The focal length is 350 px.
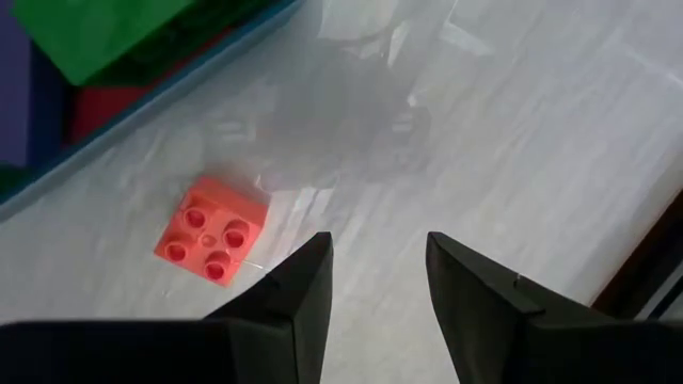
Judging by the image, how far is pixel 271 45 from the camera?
0.141 m

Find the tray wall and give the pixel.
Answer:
(149,96)

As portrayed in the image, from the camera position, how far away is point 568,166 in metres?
0.172

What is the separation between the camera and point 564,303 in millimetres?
63

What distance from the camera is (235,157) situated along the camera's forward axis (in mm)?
152

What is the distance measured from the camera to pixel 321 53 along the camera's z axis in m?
0.146

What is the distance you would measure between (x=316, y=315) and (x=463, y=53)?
12.9 centimetres

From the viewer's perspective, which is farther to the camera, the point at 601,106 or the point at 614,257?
the point at 614,257

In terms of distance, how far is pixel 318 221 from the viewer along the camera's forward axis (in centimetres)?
16.7

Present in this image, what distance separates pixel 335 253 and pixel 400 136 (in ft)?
0.213

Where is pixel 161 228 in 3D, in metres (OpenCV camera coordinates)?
(-0.082, 0.017, 0.159)

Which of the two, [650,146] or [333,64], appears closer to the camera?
[333,64]

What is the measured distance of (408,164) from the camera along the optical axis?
163 millimetres

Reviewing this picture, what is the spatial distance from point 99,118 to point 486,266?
0.124 meters

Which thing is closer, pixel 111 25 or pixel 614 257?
pixel 111 25

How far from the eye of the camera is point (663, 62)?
0.528ft

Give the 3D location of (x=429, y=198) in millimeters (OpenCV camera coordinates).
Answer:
(43, 3, 169)
